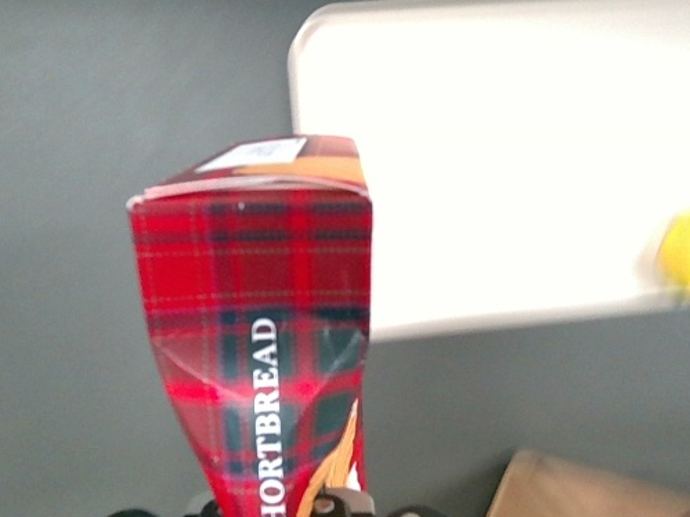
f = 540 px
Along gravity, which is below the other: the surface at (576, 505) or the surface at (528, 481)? the surface at (528, 481)
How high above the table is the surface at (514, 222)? 0.0 cm
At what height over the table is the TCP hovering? 31.0 cm
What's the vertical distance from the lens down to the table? 45.7 cm
